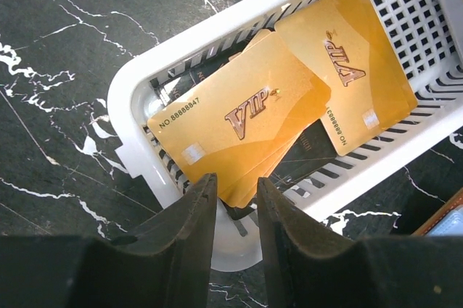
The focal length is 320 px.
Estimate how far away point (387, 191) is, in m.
0.21
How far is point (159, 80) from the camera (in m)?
0.16
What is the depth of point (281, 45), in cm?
17.1
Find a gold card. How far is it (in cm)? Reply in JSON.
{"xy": [239, 115], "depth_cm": 16.8}
